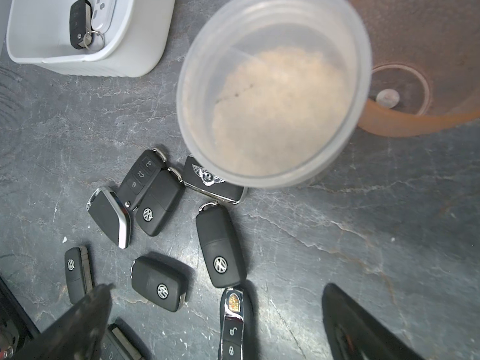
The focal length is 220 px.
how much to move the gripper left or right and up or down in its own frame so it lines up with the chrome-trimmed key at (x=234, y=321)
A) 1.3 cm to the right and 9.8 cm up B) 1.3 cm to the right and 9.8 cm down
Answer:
B
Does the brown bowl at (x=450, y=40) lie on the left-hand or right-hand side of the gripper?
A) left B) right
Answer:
B
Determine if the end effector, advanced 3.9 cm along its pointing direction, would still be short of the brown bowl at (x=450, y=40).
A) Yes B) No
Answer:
A
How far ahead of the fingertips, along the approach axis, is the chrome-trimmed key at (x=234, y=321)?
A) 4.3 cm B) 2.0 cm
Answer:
A
